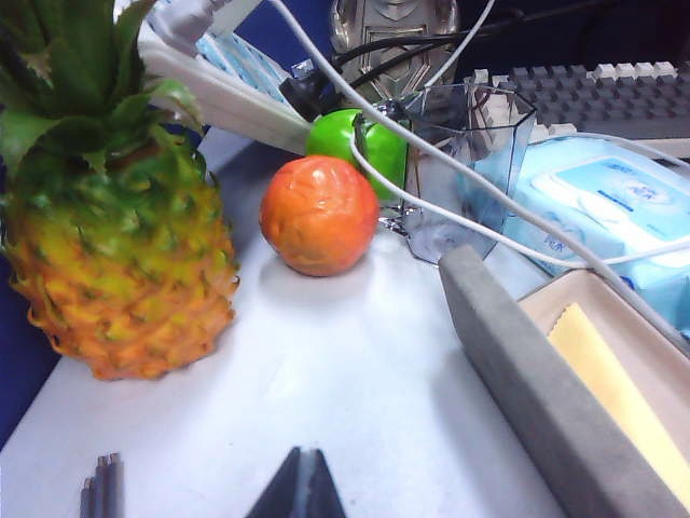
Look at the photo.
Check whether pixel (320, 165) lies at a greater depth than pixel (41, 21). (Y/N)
Y
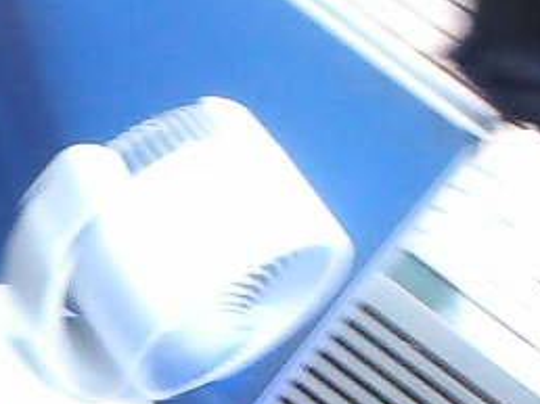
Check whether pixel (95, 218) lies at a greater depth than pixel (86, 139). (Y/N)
N
